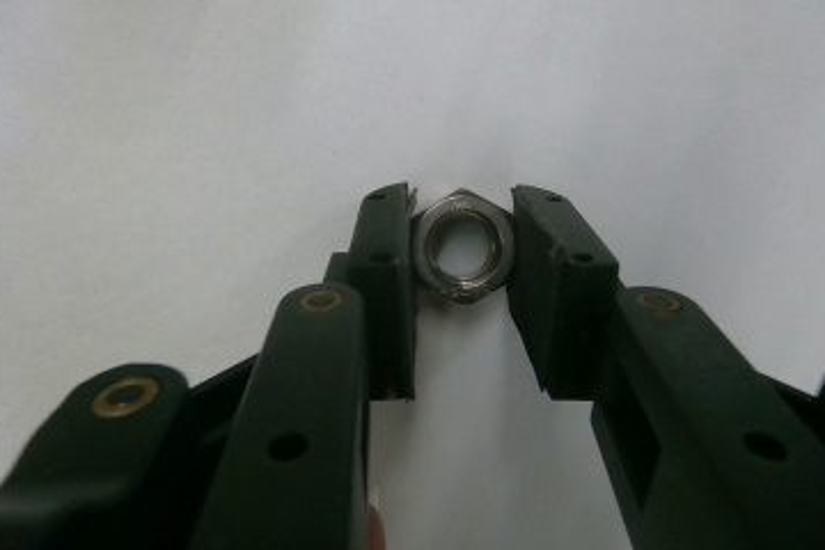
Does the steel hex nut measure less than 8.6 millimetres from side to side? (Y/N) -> N
